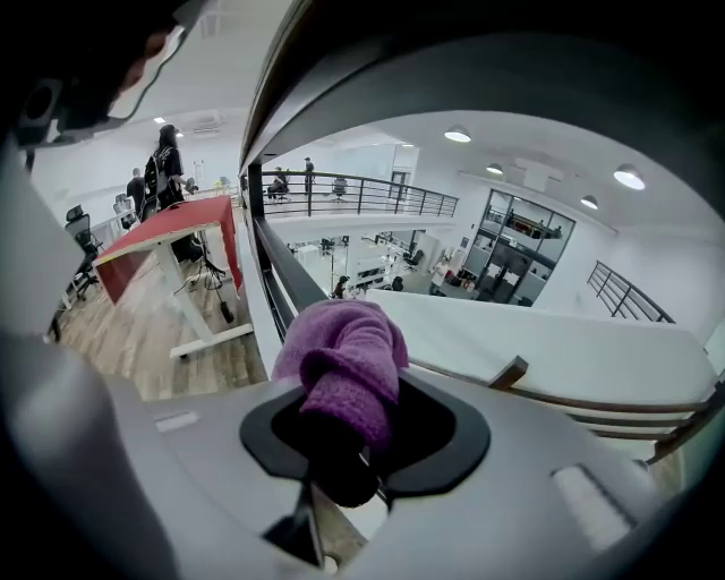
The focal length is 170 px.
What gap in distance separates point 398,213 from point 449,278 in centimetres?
398.9

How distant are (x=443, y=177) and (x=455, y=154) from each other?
0.944 metres

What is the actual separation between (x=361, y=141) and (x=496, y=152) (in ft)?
16.301

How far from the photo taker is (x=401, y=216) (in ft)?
15.029

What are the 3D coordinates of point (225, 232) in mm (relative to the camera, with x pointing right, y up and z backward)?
(-606, 219, -584)

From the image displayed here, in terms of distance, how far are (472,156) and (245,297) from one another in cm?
802.0

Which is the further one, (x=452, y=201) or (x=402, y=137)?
(x=452, y=201)

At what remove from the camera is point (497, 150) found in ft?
12.780

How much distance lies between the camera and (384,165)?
16.774 ft

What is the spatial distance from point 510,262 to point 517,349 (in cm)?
635.1

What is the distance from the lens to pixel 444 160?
475.9 cm

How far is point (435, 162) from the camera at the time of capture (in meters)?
4.624

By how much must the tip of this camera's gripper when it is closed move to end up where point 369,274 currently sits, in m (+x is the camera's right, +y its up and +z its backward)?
(0.065, 0.355, -5.299)

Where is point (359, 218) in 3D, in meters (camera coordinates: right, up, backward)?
(-0.192, 1.510, -3.727)

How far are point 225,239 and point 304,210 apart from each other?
9.959 ft

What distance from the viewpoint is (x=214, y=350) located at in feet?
2.614

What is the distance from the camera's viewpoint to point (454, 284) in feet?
23.184

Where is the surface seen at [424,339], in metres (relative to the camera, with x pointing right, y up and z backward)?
(0.694, -0.683, -1.987)

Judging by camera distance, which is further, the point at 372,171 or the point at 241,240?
the point at 372,171

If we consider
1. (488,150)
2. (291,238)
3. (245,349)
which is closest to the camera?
(245,349)

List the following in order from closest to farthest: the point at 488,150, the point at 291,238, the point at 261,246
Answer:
the point at 261,246 < the point at 291,238 < the point at 488,150

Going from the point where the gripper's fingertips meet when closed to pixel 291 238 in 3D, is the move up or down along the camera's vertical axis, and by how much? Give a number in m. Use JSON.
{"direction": "up", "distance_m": 0.945}

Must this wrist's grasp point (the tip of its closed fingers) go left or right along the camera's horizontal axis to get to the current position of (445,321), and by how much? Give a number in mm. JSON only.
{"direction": "right", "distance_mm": 845}

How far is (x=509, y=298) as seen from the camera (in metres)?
5.803

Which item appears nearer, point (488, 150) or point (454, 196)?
point (488, 150)

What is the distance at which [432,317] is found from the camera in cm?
185.8

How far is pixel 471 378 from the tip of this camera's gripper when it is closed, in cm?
203.9
